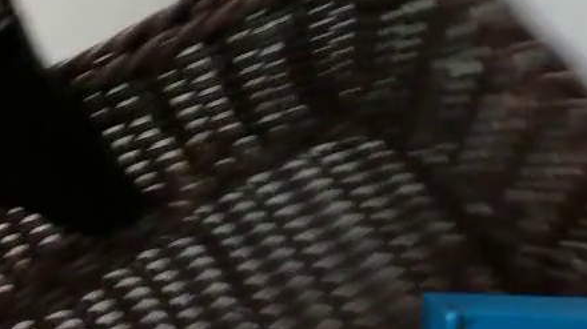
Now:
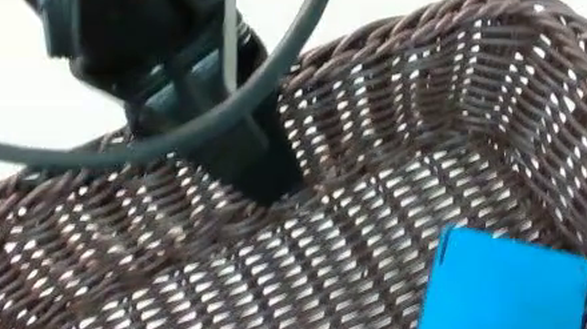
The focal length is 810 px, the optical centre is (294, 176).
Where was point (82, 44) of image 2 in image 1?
moved
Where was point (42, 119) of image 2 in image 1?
out of view
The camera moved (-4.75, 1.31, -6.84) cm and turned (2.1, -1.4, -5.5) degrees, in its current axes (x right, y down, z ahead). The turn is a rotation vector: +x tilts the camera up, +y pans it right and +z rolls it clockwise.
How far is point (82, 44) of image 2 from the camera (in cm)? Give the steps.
Match in image 1: it moved, so can't triangulate
Depth by eye: about 25.3 cm
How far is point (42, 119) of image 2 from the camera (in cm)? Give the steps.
Match in image 1: out of view, so can't triangulate
Depth by eye: about 53.1 cm
